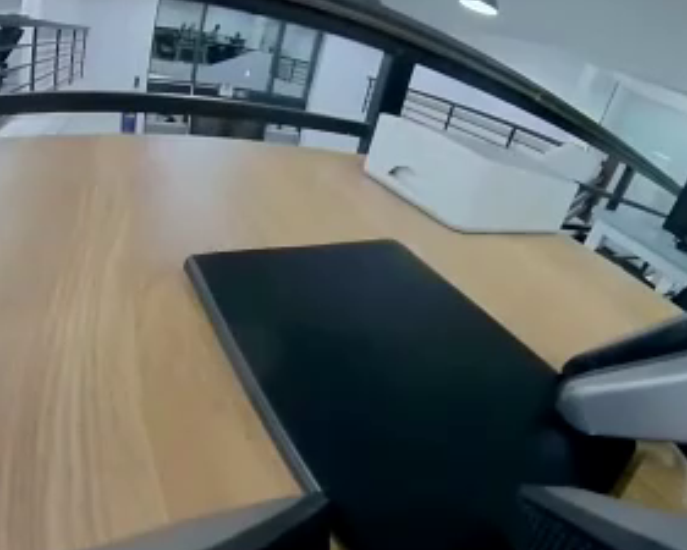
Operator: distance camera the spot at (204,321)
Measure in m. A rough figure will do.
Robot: About 0.17 m
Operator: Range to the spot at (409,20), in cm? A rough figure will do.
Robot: About 64 cm
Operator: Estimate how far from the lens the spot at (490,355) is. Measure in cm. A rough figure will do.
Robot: About 14 cm
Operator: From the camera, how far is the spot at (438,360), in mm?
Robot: About 139 mm
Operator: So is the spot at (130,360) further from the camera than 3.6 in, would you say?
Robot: Yes
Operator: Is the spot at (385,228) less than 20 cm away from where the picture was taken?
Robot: No
